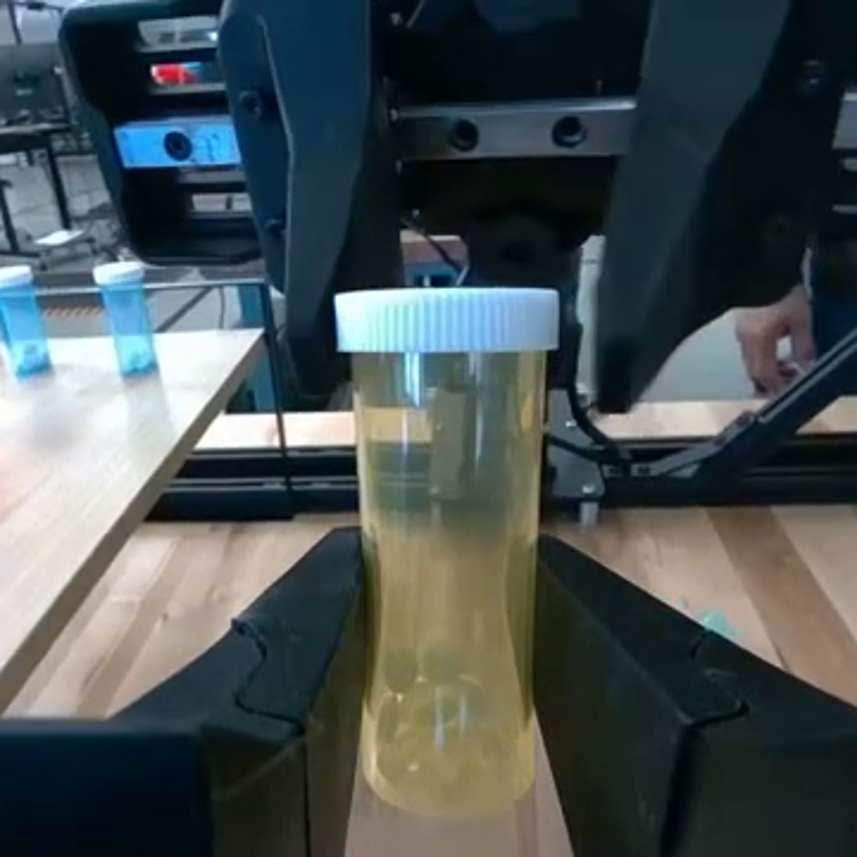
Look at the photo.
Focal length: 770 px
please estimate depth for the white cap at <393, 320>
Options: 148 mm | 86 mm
86 mm

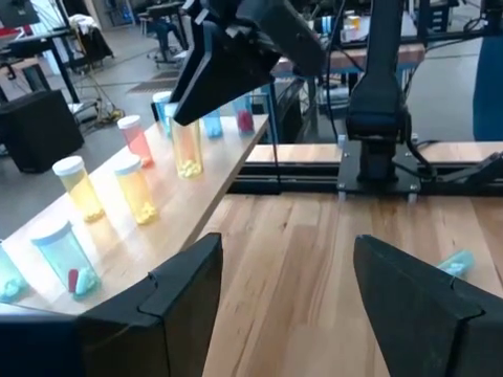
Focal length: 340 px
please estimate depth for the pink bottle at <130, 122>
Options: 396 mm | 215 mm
396 mm

